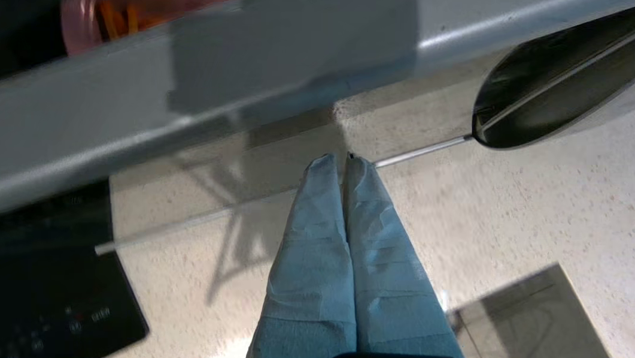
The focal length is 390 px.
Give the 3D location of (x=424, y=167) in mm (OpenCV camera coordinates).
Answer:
(96, -10, 352)

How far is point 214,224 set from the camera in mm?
363

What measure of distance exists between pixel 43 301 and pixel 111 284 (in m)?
0.075

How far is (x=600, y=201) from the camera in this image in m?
0.337

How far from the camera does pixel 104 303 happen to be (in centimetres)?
36.3

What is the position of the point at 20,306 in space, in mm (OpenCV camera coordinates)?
(-300, 128, 370)

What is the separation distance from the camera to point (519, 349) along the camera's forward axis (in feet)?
1.129

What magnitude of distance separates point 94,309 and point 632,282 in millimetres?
488

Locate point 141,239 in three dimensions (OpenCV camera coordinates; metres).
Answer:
(-0.171, 0.059, 0.366)

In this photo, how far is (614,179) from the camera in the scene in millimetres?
337

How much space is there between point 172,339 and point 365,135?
266 millimetres

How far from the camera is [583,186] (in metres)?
0.339

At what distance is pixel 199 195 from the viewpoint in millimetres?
364

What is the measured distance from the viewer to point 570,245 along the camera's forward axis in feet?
1.106

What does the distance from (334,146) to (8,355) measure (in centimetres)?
38.8

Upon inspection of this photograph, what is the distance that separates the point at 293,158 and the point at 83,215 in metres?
0.212

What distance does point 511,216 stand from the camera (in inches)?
13.49

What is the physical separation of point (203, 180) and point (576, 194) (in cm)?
33.2
